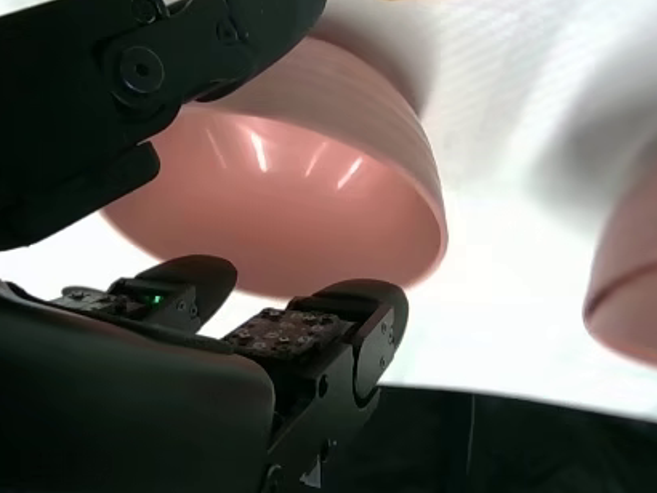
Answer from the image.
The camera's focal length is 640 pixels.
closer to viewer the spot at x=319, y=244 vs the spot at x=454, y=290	the spot at x=319, y=244
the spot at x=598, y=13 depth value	0.184 metres
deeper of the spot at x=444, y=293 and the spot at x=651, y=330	the spot at x=444, y=293
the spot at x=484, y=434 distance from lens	0.949 metres
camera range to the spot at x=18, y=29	0.075 metres
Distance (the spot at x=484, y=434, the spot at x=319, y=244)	0.776 metres
